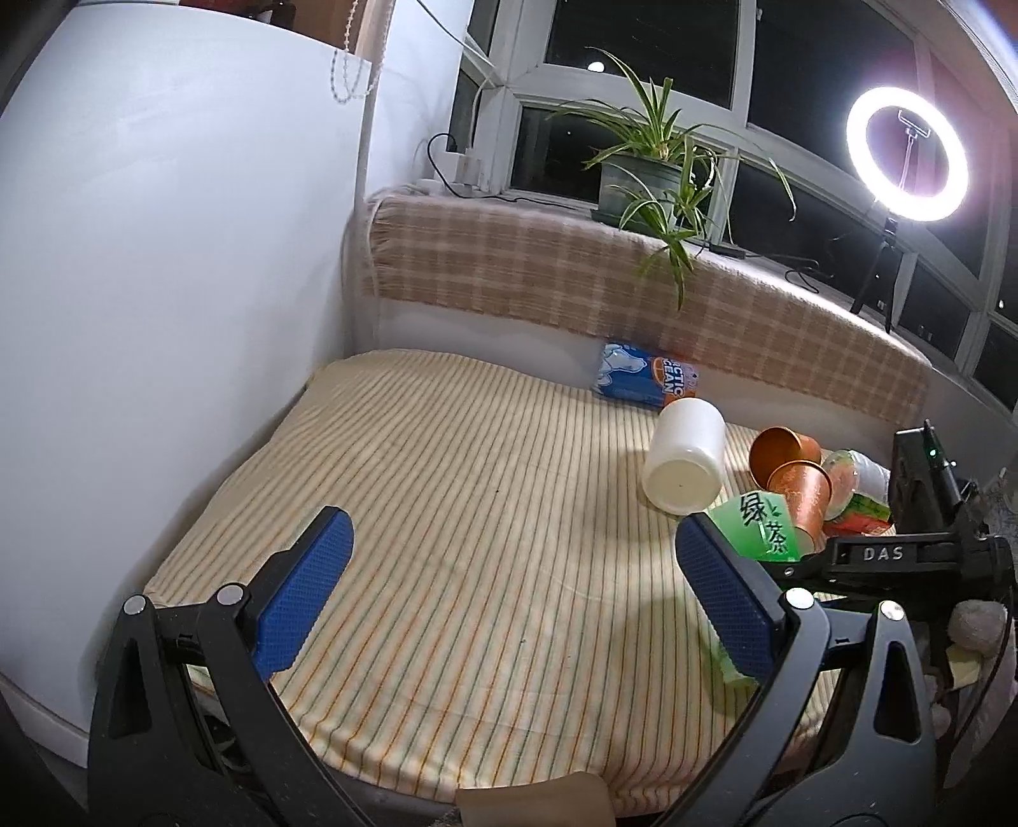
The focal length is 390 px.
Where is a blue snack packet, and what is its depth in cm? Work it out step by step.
Location: (643, 376)
Edges: (641, 406), (653, 354)
Apparent span = √((653 − 641)² + (406 − 354)²) = 53 px
Actual span ≈ 6.4 cm
Distance = focal length × actual span ÷ apparent span = 390 × 6.4 ÷ 53 = 47.1 cm
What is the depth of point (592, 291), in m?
0.452
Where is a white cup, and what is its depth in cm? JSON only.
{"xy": [684, 460], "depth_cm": 28.2}
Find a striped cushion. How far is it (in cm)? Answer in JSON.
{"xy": [445, 509], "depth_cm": 28.5}
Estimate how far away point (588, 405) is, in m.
0.454
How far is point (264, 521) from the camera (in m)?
0.232
